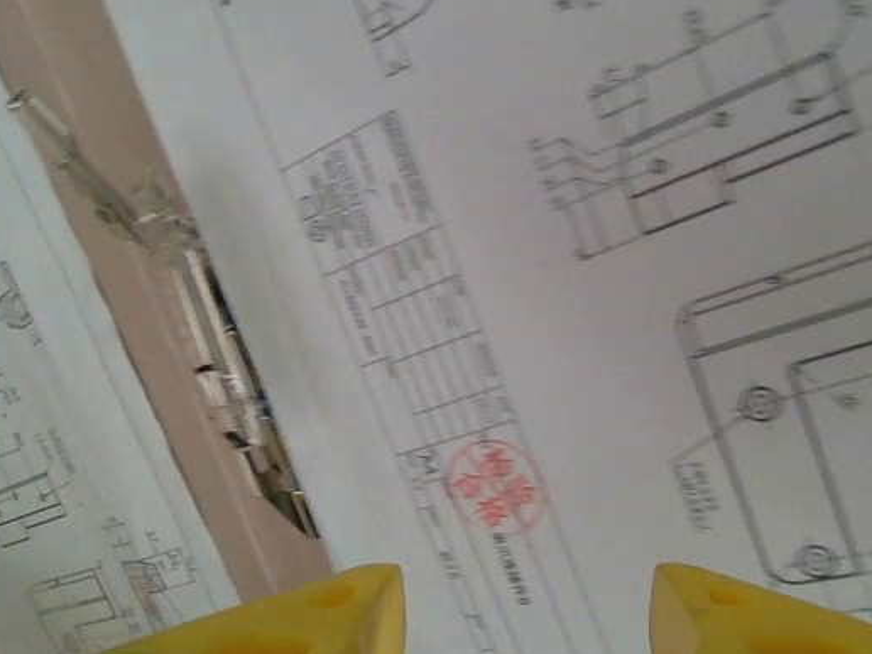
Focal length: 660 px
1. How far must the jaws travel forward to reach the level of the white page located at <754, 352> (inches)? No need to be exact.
Roughly 2in
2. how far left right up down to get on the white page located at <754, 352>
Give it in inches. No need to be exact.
2in right and 0in up
